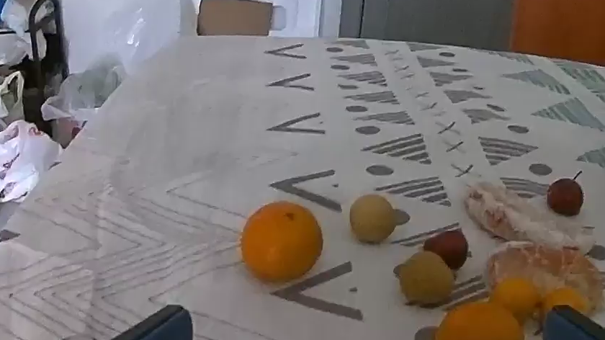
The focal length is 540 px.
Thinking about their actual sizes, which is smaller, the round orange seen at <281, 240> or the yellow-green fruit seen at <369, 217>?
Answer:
yellow-green fruit
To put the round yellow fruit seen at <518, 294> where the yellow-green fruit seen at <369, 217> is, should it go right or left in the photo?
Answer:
left
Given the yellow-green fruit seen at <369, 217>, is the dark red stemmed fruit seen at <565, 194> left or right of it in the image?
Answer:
right
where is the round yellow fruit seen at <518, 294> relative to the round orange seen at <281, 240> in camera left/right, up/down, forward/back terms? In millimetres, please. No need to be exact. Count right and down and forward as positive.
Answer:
(117, 28, 1)
